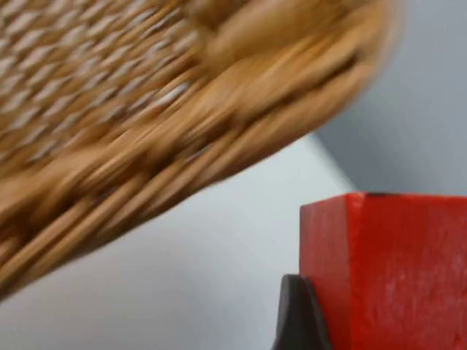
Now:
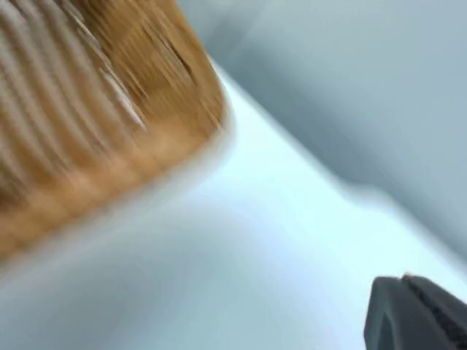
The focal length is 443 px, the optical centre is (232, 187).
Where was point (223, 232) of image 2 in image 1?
out of view
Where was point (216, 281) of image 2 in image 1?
out of view
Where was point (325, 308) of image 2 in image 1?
out of view
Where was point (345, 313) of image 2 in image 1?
out of view
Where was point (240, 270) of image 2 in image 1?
out of view
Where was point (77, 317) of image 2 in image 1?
out of view
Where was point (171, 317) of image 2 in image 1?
out of view
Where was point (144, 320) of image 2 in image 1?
out of view
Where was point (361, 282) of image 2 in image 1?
out of view
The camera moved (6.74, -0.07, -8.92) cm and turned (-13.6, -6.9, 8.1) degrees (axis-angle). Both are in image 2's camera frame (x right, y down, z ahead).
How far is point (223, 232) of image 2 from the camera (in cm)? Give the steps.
In image 1: out of view, so can't triangulate
Estimated depth: about 38.7 cm
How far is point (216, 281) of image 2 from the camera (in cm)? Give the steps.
In image 1: out of view, so can't triangulate
Estimated depth: about 37.0 cm
